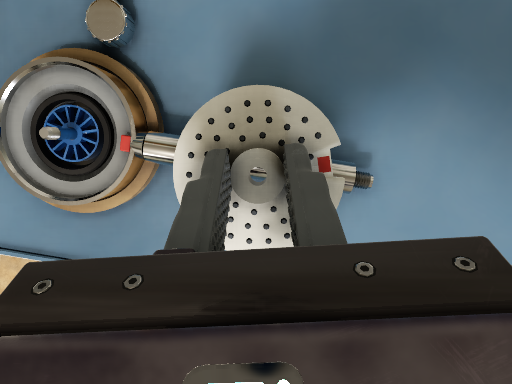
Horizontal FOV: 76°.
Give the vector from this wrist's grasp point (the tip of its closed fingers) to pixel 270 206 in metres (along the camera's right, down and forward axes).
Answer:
(0.007, 0.021, 0.009)

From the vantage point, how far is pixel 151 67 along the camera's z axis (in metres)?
0.25

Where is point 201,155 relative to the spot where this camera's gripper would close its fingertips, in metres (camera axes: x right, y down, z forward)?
(-0.029, -0.005, 0.006)

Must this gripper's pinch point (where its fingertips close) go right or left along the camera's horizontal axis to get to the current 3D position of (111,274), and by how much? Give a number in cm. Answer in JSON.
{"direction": "left", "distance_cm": 3.4}

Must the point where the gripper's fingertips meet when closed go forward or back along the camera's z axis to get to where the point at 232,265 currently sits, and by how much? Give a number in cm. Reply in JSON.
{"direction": "back", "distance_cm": 8.9}

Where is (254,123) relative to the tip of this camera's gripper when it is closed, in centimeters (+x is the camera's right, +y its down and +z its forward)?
(-0.1, -2.1, 0.3)

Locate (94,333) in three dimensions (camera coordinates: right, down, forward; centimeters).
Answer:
(-3.1, 2.7, 6.3)

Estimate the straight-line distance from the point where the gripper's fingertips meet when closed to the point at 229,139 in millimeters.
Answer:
20

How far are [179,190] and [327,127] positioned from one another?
0.08 meters

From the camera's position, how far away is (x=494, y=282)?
2.55 inches

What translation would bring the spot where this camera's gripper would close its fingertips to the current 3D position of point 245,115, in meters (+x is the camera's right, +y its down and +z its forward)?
(-0.006, -0.025, 0.002)

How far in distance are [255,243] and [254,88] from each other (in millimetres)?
80

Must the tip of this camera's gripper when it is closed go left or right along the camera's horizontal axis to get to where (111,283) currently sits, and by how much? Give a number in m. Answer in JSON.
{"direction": "left", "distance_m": 0.032}

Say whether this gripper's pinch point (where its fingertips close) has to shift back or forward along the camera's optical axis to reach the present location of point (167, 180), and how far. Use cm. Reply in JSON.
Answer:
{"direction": "forward", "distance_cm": 9.6}

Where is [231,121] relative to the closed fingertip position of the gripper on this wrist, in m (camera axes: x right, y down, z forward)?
(-0.013, -0.022, 0.003)

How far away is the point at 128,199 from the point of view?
0.25 metres

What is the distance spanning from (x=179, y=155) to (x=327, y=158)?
0.249 feet

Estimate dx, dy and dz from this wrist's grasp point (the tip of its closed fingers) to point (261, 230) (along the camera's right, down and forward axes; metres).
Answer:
(0.002, 0.034, 0.011)

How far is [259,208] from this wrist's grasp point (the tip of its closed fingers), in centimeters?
2.4

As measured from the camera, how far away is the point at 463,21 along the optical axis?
0.23 m
